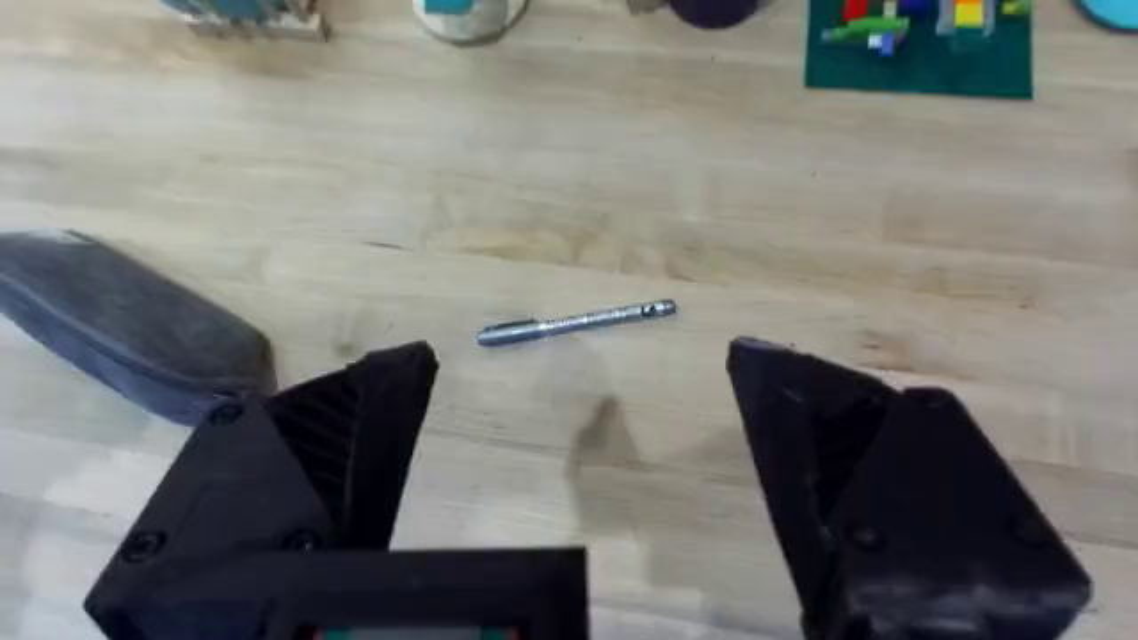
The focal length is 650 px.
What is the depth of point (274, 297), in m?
0.499
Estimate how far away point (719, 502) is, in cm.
42.9
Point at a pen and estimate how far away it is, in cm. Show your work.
Pixel: (578, 324)
Opposite edges: (476, 339), (674, 303)
Apparent span = √((674 - 476)² + (339 - 303)²) = 201 px
Real span ≈ 14.2 cm
Depth = focal length · real span / apparent span = 650 · 14.2 / 201 = 45.9 cm
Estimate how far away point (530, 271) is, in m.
0.481
